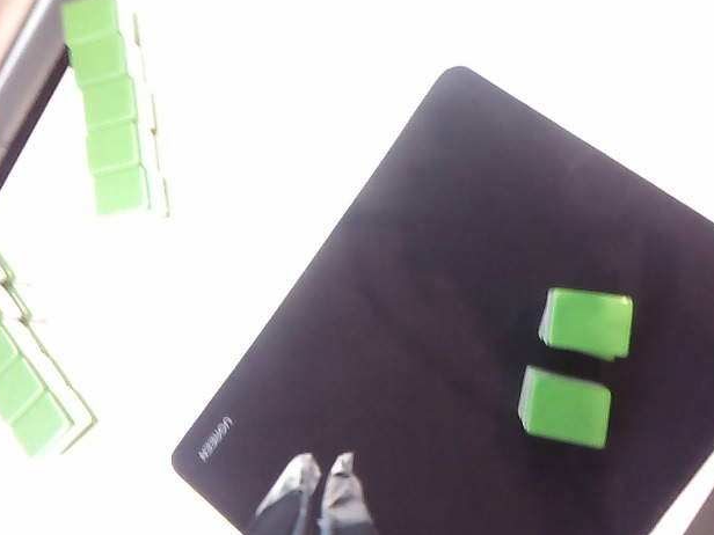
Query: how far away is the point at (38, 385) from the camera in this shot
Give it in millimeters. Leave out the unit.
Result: 381
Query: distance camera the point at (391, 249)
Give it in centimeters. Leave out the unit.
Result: 37.5
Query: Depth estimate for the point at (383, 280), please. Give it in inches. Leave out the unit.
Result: 14.7
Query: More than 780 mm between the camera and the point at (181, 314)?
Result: No
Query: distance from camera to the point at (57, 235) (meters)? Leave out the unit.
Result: 0.440
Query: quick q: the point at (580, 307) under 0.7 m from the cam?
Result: Yes
